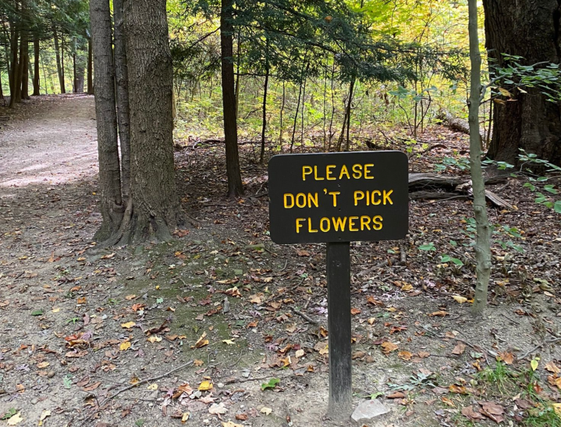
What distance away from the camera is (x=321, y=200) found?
226cm

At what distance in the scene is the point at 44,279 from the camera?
4777 millimetres

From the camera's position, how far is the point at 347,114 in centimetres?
960

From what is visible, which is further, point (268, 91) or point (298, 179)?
point (268, 91)

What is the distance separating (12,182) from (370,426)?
33.7 feet

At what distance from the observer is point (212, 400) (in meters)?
2.87

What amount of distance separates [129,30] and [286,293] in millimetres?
3761

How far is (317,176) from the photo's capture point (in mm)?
2242

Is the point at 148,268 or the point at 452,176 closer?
the point at 148,268

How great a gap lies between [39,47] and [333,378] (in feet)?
92.7

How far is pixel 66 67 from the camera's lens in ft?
119

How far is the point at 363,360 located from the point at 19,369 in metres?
2.87

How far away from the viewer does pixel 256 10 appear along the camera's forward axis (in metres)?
6.02

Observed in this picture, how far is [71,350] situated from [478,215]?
3749 mm

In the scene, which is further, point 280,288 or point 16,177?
point 16,177

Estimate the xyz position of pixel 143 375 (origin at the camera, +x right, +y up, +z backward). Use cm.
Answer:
(-111, -130, -318)

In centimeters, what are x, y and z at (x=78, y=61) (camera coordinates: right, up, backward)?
(-1501, 1130, -2933)

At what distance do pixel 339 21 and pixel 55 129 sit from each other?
1575cm

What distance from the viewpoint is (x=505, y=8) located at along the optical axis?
6586mm

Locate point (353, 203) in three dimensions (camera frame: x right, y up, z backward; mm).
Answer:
(421, 58, -2270)

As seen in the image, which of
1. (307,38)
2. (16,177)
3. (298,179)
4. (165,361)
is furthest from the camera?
(16,177)

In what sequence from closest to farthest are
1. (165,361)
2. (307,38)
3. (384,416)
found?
(384,416) < (165,361) < (307,38)

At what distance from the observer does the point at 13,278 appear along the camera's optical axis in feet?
15.8
